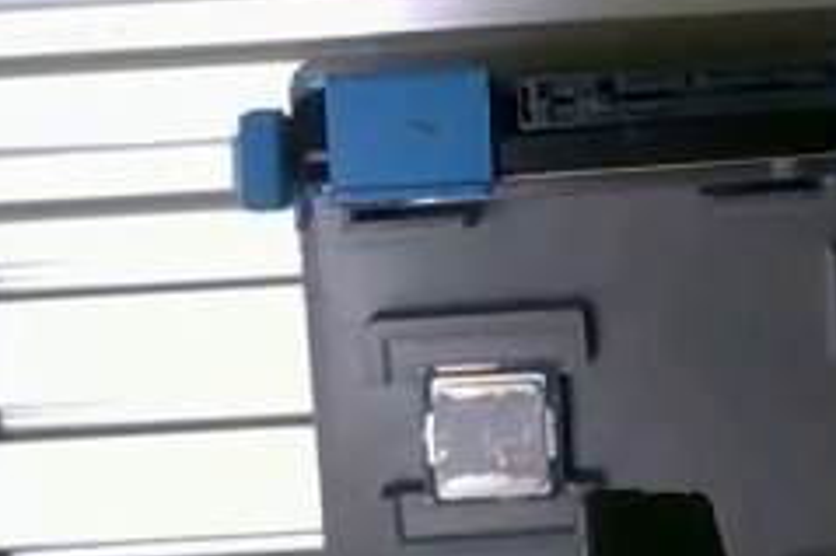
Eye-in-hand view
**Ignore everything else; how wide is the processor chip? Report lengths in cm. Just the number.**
3.5

